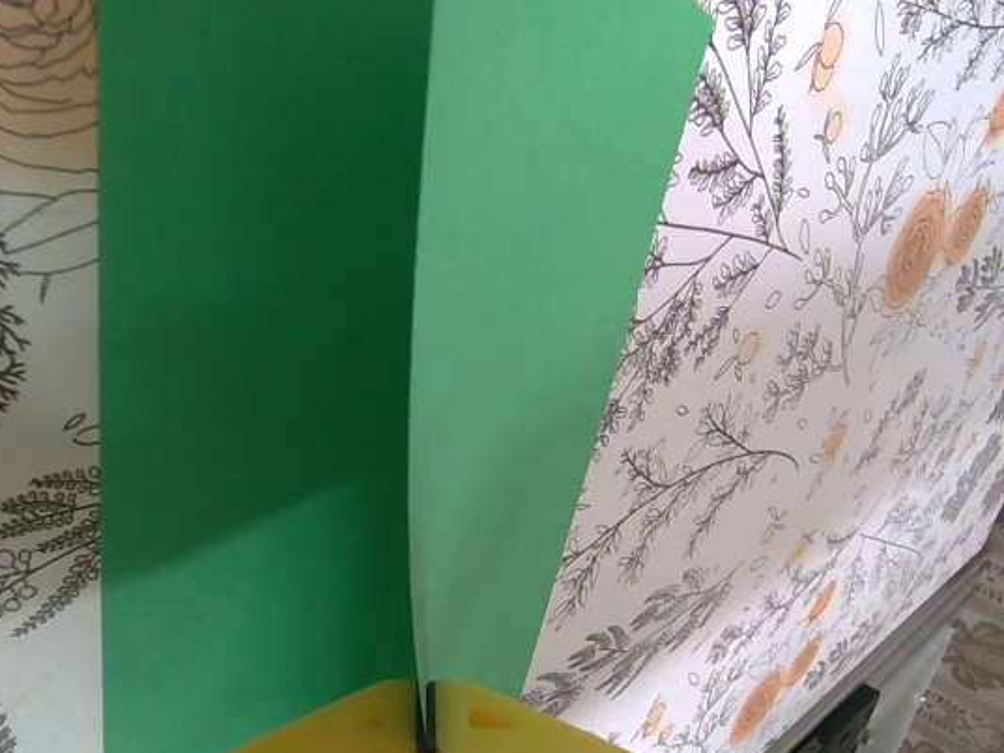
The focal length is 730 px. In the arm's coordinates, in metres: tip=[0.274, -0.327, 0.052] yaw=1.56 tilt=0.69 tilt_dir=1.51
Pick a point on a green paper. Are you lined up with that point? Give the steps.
Green paper: pixel (262, 122)
Where the gripper would land if lowered vertically: (294, 594)
Error right in the picture ~ 0.003 m
Error up in the picture ~ 0.068 m
Picture right, in the arm's axes = (cos(yaw), sin(yaw)) = (cos(1.56), sin(1.56)) = (0.011, 1.000)
Picture up, in the arm's axes = (-sin(yaw), cos(yaw)) = (-1.000, 0.011)
Move = error right * picture right + error up * picture up = 0.003 * (0.011, 1.000) + 0.068 * (-1.000, 0.011) = (-0.068, 0.004) m
Goal = tip + move = (0.274, -0.327) + (-0.068, 0.004) = (0.206, -0.323) m
Length of the move = sqrt((-0.068)**2 + 0.004**2) = 0.068 m
Lined up (within 0.02 m)? 0.068 >= 0.02, so no
